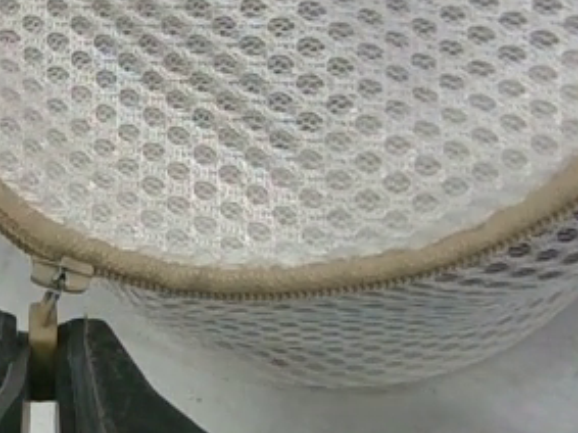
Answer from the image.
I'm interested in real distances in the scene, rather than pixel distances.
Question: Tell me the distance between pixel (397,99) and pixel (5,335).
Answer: That's roughly 6.7 centimeters.

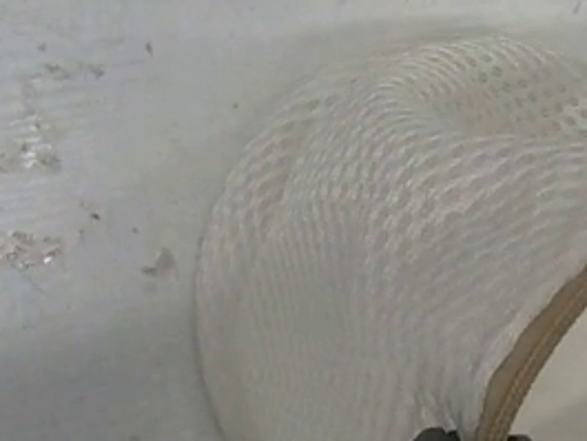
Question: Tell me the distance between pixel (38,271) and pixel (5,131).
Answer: That's roughly 3.4 centimeters.

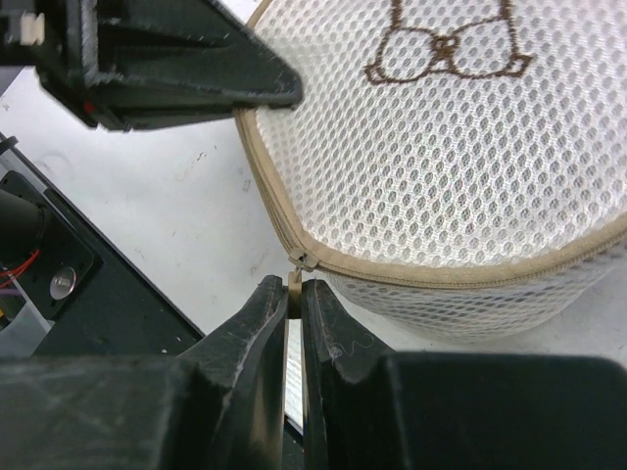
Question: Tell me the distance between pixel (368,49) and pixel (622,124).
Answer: That's roughly 8.5 centimeters.

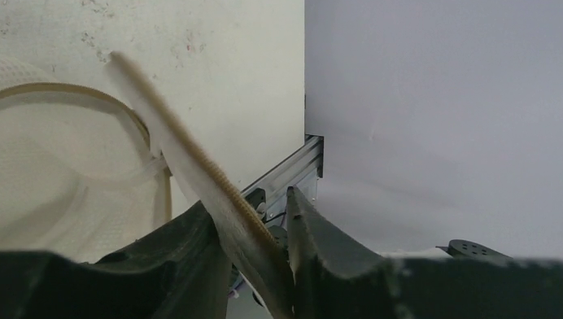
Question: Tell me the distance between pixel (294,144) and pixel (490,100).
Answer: That's roughly 31.1 centimeters.

